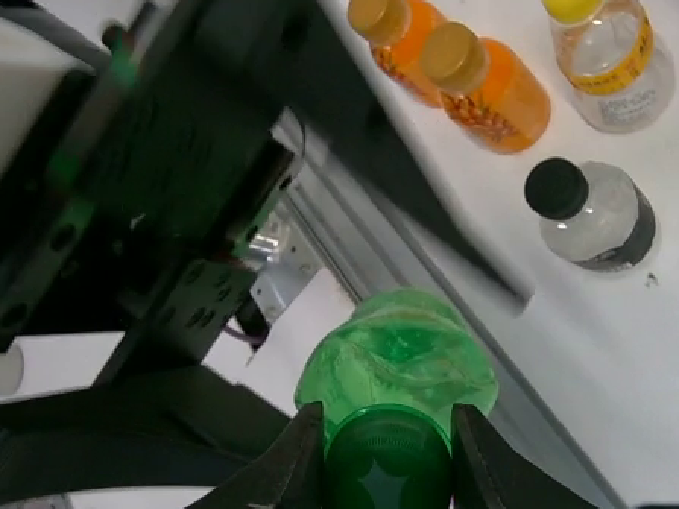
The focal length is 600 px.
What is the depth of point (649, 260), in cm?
41.3
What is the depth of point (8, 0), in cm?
15.0
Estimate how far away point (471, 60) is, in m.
0.382
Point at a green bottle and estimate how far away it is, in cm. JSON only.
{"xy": [391, 373], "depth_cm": 15.9}
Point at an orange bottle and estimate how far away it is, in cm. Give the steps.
Pixel: (495, 98)
Edges: (456, 120), (514, 52)
Size in pixels = √((514 − 456)² + (120 − 52)²) = 89 px
True size ≈ 6.0 cm
Depth = focal length × true size / size in pixels = 600 × 6.0 / 89 = 40.4 cm
